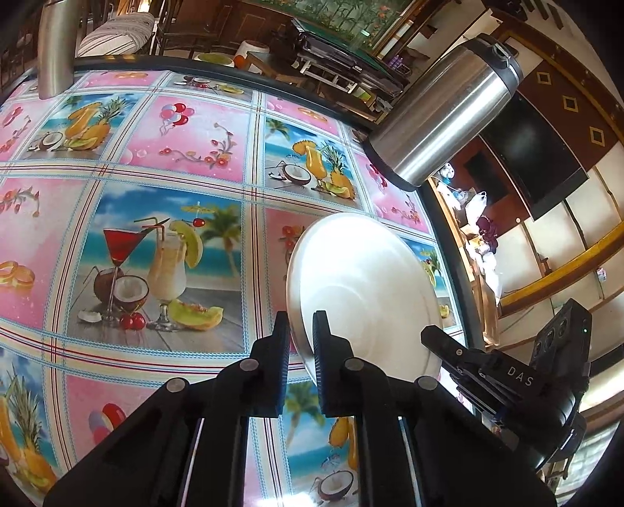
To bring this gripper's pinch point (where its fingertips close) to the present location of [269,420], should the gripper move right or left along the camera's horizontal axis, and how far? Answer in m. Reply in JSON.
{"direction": "left", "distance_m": 0.020}

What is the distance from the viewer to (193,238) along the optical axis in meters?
0.162

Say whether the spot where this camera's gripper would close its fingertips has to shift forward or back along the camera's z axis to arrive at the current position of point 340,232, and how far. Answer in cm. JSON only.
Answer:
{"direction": "forward", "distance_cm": 2.8}

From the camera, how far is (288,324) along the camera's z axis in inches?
4.19

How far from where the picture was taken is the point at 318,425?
140 mm

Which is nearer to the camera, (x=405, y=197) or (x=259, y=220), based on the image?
(x=259, y=220)

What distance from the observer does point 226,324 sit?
0.483ft

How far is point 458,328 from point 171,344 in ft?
1.118

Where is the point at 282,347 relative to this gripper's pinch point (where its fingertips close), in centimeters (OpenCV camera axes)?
(-0.6, 0.0, -4.3)

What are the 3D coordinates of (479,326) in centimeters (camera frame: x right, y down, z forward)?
(29.8, 11.7, 30.4)

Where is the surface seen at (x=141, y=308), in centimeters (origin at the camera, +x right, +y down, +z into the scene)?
(-9.9, 3.3, 12.4)

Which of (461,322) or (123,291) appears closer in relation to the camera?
(123,291)

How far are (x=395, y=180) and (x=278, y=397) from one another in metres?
0.358

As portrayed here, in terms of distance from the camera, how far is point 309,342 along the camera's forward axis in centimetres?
10.8

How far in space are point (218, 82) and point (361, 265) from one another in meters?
0.310

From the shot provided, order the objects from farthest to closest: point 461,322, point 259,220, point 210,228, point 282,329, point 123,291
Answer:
point 461,322 > point 259,220 > point 210,228 > point 123,291 > point 282,329

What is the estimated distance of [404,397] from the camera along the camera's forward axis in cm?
6.2

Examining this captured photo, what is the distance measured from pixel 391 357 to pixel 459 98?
333 millimetres

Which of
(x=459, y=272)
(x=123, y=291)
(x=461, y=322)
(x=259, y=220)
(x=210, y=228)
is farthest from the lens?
(x=459, y=272)

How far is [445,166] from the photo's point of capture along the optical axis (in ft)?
5.996

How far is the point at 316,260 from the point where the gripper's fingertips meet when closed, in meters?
0.039

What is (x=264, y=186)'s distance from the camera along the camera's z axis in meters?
0.218

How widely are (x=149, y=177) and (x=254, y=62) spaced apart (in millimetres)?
1511

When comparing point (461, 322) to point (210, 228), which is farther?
point (461, 322)

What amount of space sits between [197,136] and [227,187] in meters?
0.072

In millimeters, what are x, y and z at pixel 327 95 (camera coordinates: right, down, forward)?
(176, -1023, 1285)

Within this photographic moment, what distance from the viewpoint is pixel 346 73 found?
1.325 metres
